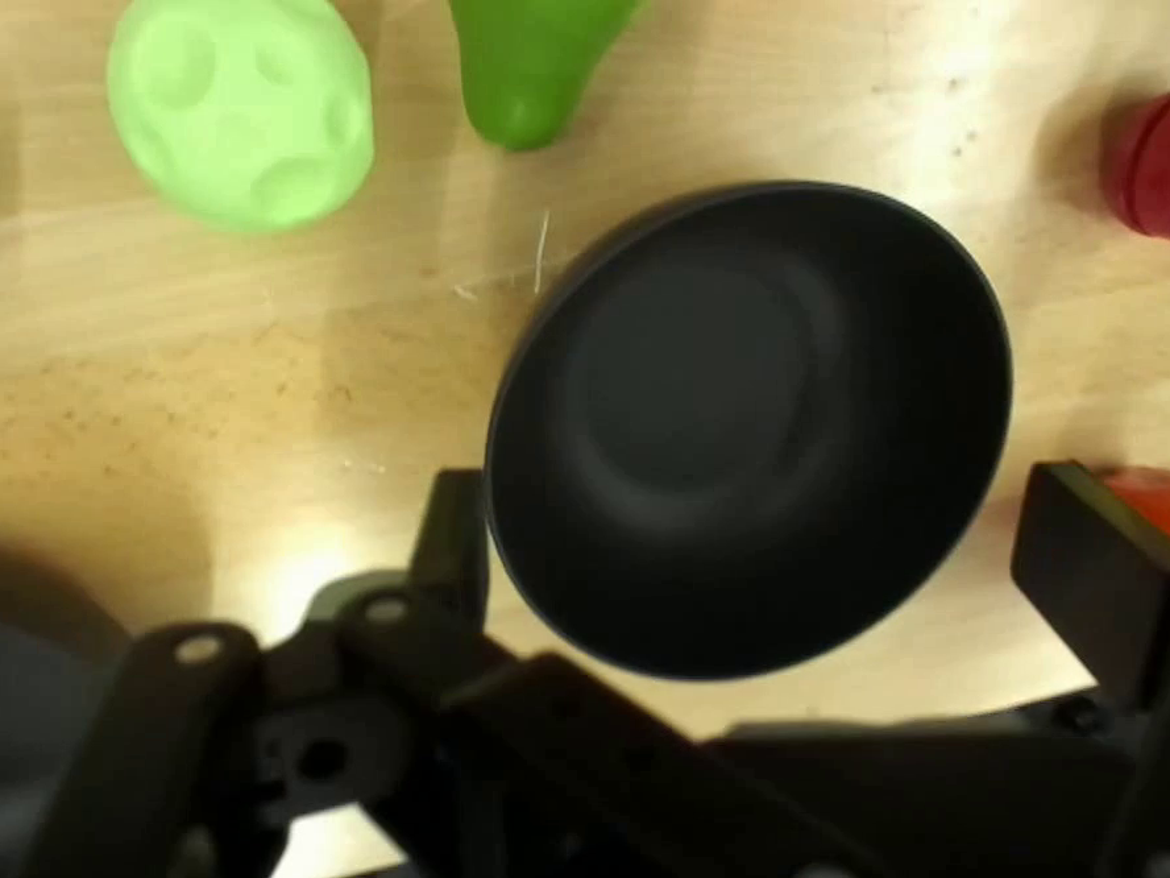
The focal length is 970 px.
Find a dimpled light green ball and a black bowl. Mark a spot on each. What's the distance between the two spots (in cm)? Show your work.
Dimpled light green ball: pixel (236, 74), depth ≈ 21.8 cm
Black bowl: pixel (746, 439), depth ≈ 35.4 cm
Offset in the image plane ≈ 15.5 cm
Depth offset = 35.4 - 21.8 = 13.6 cm
Straight-line distance = √(offset in the image plane² + depth offset²) = √(15.5² + 13.6²) = 20.6 cm
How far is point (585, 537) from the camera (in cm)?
33.4
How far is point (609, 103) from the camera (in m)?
0.301
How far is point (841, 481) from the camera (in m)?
0.352
